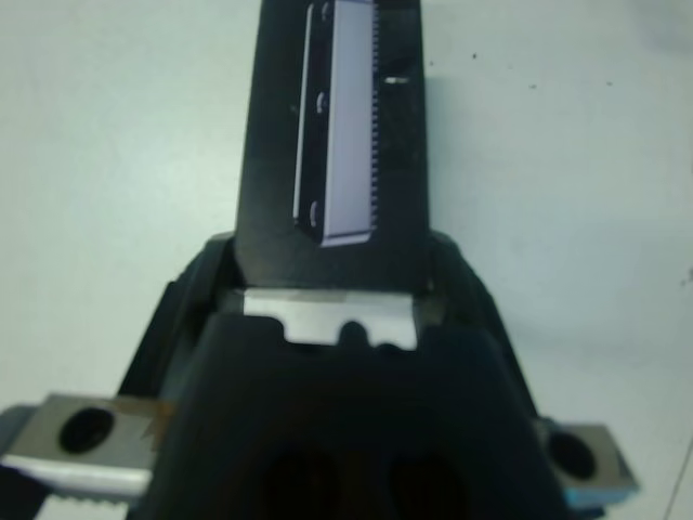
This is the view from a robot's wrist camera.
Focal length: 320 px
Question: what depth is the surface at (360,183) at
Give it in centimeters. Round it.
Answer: roughly 9 centimetres

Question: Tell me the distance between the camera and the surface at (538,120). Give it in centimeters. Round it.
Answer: roughly 15 centimetres

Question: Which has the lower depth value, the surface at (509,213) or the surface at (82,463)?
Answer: the surface at (82,463)

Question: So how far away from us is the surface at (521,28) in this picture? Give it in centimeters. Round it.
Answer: roughly 15 centimetres

